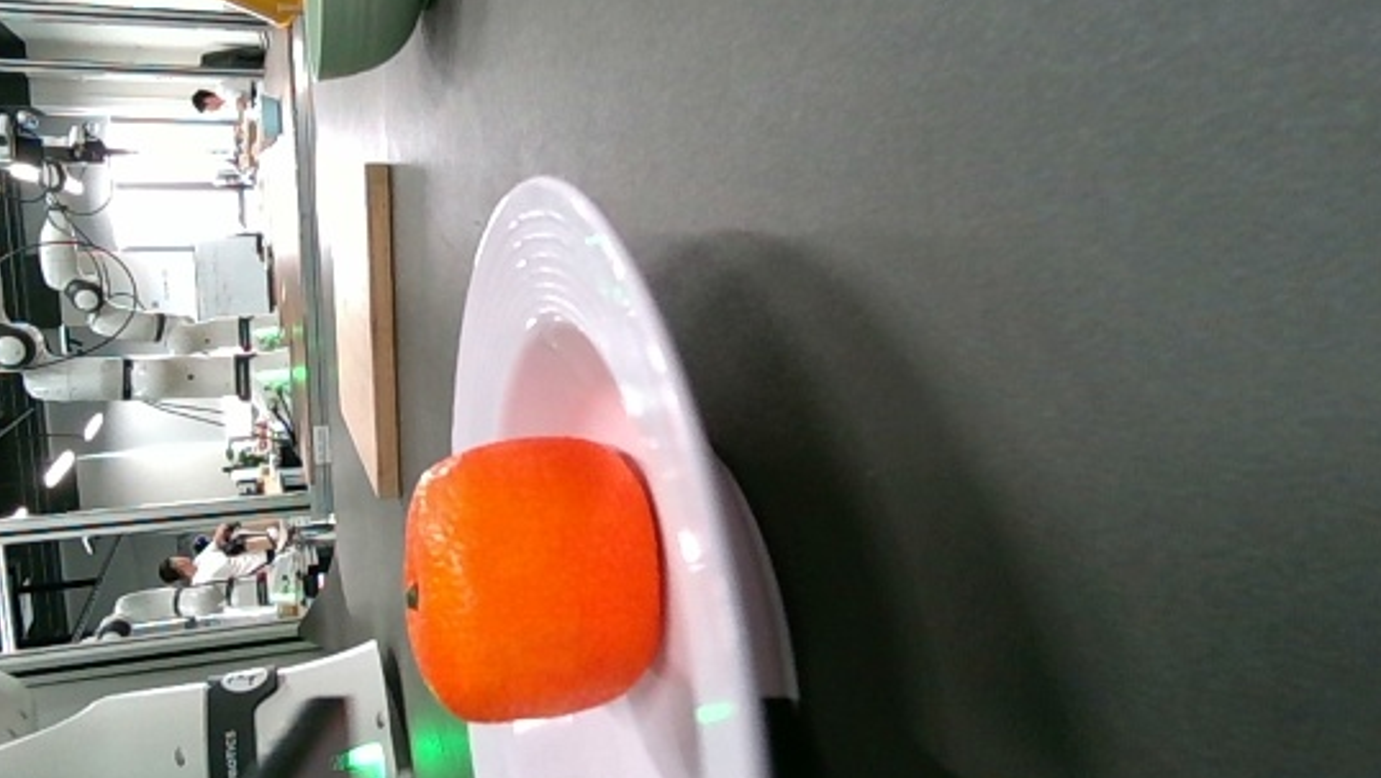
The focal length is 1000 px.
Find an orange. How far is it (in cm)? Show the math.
Location: (535, 576)
Endpoints: (536, 437), (536, 717)
Apparent span = 717 - 437 = 280 px
Real span ≈ 6.3 cm
Depth = focal length * real span / apparent span = 1000 * 6.3 / 280 = 22.5 cm
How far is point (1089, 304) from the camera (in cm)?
11.7
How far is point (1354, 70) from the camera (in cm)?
8.8
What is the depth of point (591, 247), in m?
0.178
